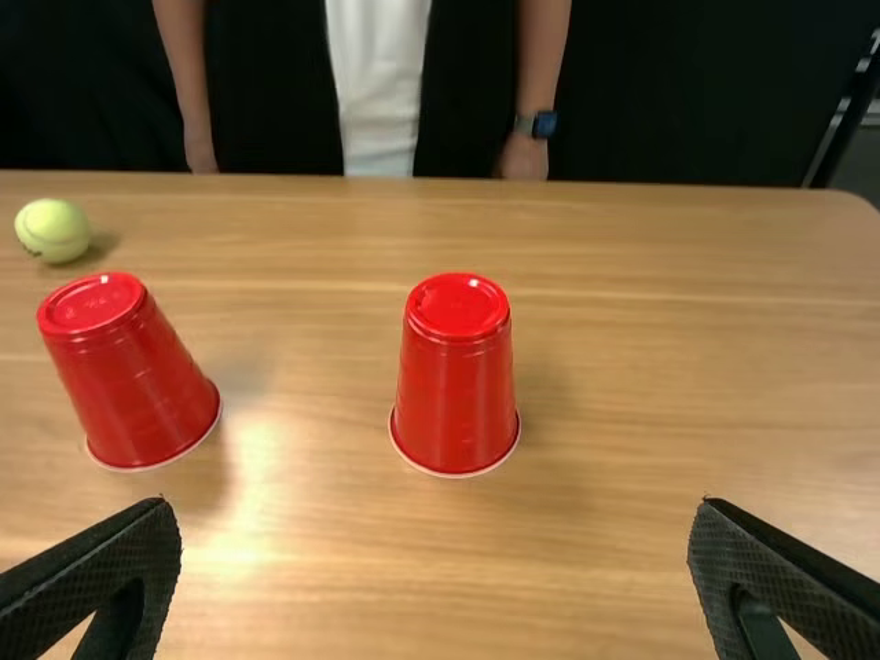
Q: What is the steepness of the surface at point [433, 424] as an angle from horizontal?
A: 83°
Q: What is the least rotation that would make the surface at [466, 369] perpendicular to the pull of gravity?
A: 82°
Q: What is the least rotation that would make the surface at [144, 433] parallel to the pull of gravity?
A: 12°
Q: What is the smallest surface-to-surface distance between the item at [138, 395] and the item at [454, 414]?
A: 12.7 cm
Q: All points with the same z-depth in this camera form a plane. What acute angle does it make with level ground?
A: 48°
